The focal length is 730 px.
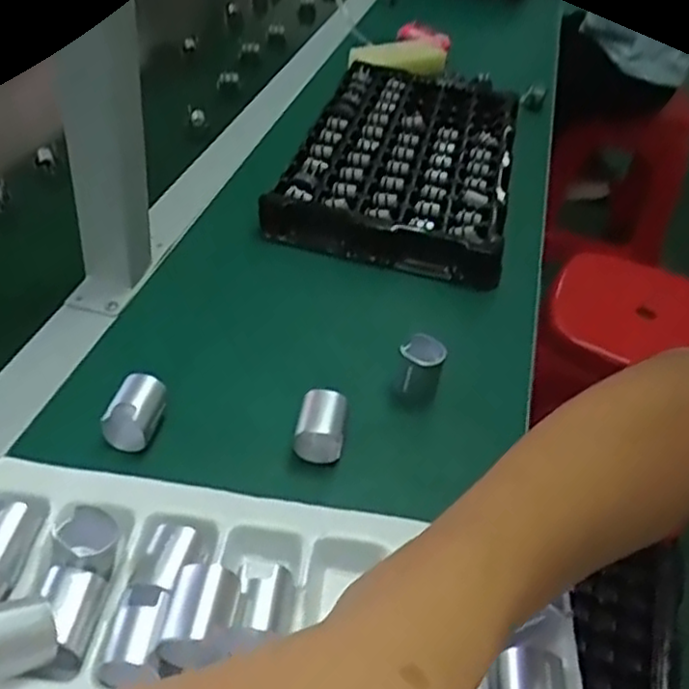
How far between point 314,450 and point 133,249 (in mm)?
209

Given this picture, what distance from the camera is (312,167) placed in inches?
26.96

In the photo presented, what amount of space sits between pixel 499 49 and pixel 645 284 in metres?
0.48

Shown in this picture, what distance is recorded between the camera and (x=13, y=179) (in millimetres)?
619

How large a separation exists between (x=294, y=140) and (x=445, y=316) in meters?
0.26

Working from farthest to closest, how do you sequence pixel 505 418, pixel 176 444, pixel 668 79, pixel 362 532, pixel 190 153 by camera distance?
pixel 668 79
pixel 190 153
pixel 505 418
pixel 176 444
pixel 362 532

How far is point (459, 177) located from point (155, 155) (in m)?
0.31

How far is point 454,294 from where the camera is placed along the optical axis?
1.986 ft

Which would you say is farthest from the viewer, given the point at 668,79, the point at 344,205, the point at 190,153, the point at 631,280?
the point at 668,79

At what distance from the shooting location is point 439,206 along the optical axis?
2.150 feet

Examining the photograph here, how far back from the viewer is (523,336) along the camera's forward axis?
1.899ft

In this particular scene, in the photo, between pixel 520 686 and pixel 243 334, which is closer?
pixel 520 686

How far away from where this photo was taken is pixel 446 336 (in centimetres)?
56.0

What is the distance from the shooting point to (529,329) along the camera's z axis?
1.920 ft

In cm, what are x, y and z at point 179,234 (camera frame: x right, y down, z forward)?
(-13.8, -9.2, 61.2)

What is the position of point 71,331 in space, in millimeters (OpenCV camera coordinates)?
(-189, -9, 510)

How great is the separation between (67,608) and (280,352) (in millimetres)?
244

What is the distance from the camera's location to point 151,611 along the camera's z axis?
0.33m

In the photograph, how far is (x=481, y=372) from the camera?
537mm

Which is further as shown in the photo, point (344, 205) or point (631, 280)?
point (631, 280)

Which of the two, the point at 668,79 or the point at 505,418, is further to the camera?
the point at 668,79

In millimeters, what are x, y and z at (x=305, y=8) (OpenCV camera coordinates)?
(-61, -522, 1139)

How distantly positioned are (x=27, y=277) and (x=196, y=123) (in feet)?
0.81
